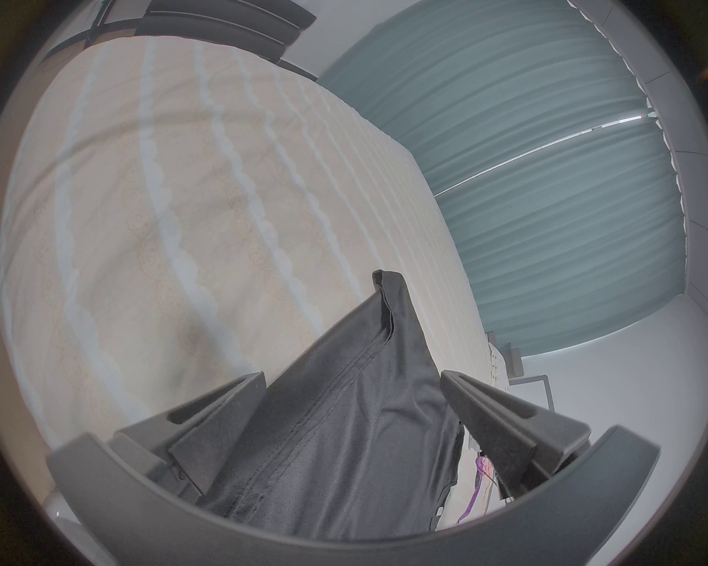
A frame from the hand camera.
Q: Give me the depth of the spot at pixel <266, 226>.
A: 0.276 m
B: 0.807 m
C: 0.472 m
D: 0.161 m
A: D
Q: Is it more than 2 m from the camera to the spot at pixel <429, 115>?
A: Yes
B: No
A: B
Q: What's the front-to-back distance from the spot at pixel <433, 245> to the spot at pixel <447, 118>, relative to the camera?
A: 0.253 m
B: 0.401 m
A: B
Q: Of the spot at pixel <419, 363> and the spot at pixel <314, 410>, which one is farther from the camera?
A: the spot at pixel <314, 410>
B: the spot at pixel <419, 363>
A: B
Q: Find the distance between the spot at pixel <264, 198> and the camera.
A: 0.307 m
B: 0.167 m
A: B
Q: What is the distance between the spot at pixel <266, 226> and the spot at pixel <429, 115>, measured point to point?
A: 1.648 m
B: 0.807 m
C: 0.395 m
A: A
